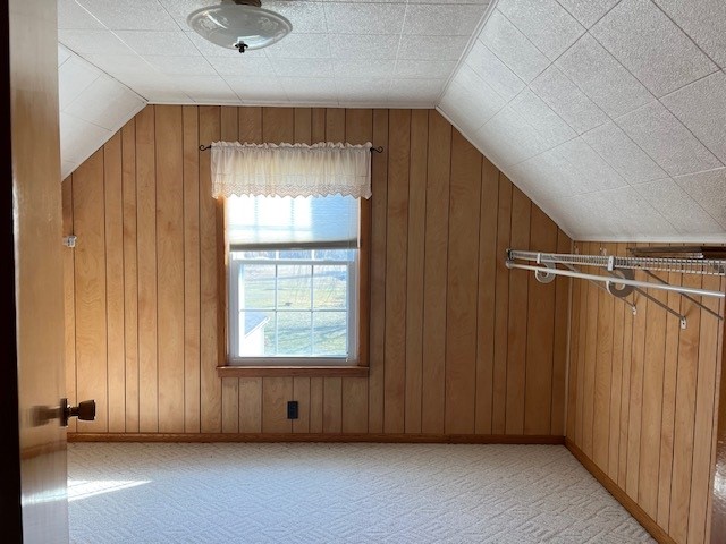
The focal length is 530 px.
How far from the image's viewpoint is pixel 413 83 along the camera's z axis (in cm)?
285

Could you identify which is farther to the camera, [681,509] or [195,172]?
[195,172]

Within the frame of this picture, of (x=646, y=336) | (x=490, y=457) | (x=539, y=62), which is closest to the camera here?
(x=539, y=62)

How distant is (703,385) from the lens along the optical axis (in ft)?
6.75

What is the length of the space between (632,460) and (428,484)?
40.4 inches

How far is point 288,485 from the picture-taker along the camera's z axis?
112 inches

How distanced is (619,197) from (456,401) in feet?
5.51

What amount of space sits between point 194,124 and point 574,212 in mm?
2312

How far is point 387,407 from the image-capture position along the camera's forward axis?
3426mm

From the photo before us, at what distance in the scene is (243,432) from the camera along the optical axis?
3424mm

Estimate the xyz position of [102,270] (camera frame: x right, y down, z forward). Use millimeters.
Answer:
(-1634, -11, 3342)

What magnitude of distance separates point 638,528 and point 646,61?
2079 mm

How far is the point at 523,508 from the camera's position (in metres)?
2.64

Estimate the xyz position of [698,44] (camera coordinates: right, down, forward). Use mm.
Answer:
(831, -564, 1320)

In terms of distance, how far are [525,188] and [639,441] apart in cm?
153

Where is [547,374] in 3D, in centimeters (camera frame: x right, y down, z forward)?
(118, 66, 342)

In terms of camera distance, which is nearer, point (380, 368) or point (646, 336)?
point (646, 336)

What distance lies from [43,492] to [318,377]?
101 inches

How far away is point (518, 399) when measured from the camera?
3428 millimetres

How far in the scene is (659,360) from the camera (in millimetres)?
2385

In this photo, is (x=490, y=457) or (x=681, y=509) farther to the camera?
(x=490, y=457)

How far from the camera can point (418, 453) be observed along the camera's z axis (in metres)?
3.27

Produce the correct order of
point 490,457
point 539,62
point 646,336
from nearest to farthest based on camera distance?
point 539,62, point 646,336, point 490,457
